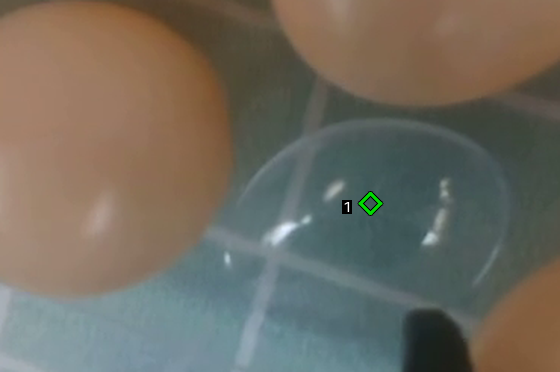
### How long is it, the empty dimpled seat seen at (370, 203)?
~44 millimeters

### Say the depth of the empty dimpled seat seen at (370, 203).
~154 millimeters

